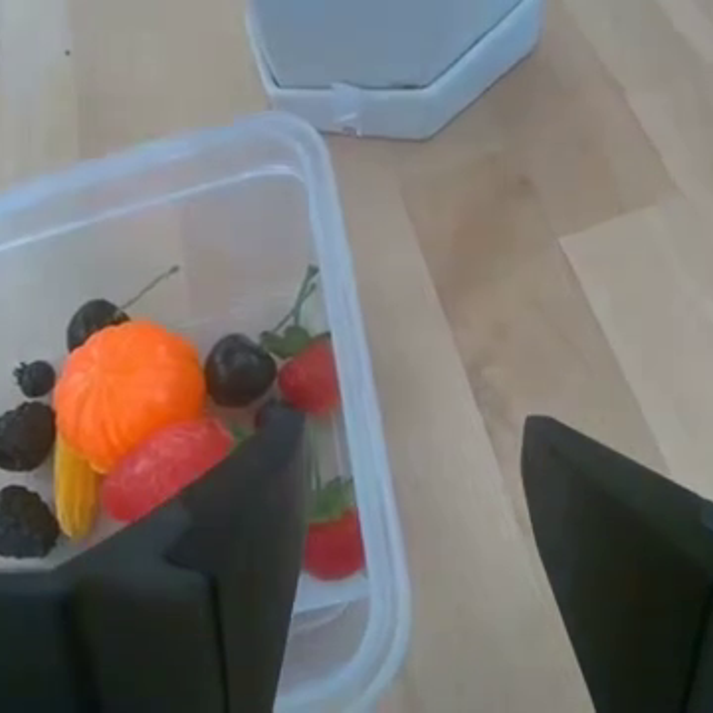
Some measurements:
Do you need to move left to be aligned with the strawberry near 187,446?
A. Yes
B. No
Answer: A
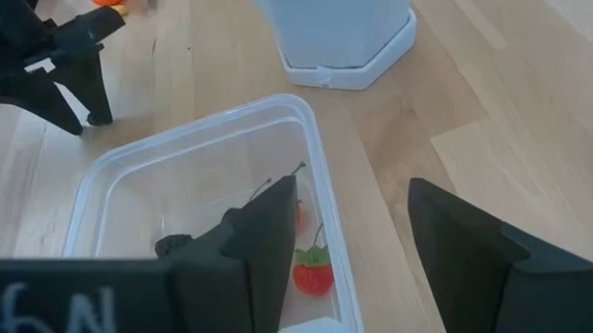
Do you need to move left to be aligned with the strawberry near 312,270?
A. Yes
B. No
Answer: A
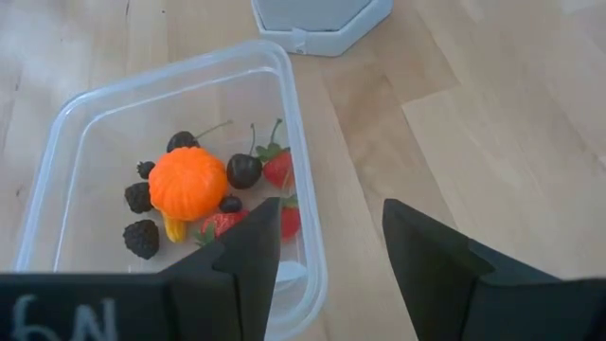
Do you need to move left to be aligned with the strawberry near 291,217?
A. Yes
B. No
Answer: A
